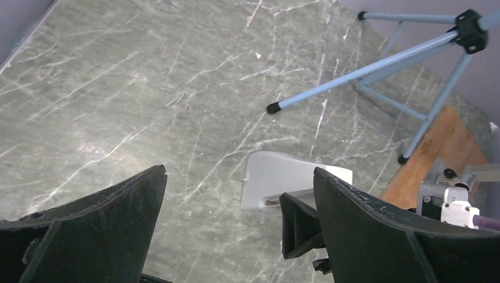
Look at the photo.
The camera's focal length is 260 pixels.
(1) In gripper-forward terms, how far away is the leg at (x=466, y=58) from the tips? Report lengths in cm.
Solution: Estimated 27.2 cm.
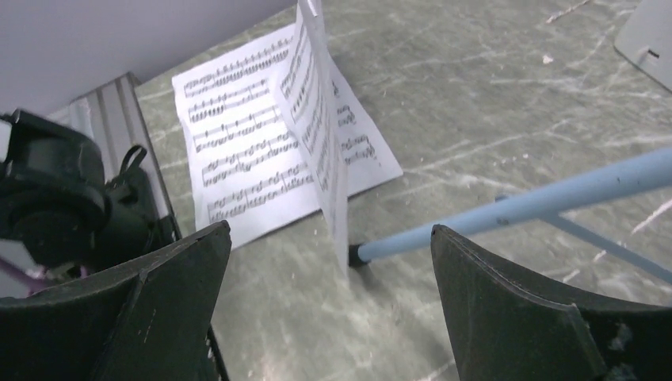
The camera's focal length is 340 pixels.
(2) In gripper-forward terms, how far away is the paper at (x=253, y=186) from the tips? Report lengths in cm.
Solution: Estimated 15.2 cm.
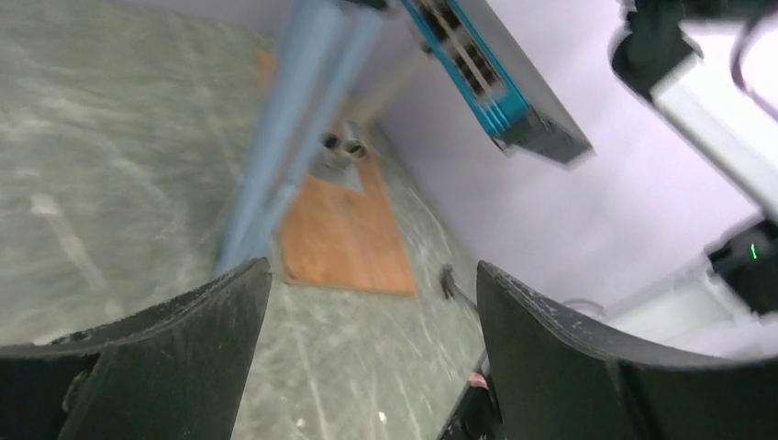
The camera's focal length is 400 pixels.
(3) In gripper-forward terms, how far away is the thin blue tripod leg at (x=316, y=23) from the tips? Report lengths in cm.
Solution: Estimated 15.7 cm.
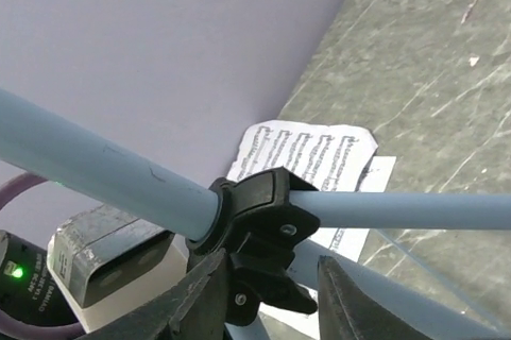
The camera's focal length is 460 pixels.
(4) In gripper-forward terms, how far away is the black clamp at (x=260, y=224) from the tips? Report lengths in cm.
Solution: Estimated 1.1 cm.
